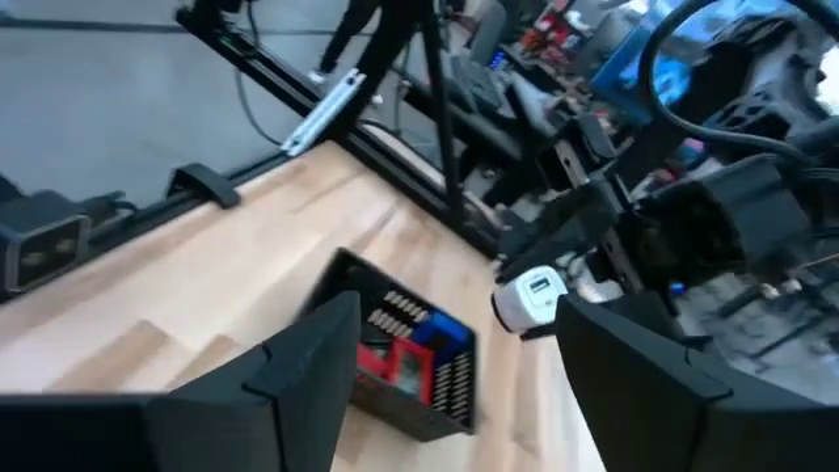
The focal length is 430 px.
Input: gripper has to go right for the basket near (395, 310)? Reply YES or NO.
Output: NO
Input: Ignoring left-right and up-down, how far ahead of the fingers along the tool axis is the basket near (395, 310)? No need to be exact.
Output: 0.25 meters
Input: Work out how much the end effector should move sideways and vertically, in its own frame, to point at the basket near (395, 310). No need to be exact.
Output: left by 0.03 meters, down by 0.14 meters
